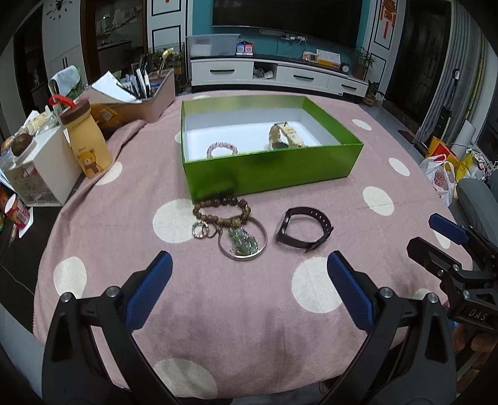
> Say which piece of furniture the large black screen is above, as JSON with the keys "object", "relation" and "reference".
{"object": "large black screen", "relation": "above", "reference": "white TV cabinet"}
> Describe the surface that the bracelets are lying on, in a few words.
A pink tablecloth with white dots
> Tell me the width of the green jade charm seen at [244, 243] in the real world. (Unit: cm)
Just about 3 centimeters.
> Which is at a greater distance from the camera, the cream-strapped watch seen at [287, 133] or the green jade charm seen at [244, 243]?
The cream-strapped watch is further.
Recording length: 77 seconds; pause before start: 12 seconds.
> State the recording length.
77 seconds
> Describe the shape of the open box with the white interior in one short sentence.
It is a shallow rectangular box.
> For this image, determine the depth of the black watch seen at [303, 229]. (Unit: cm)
Around 24 centimeters.
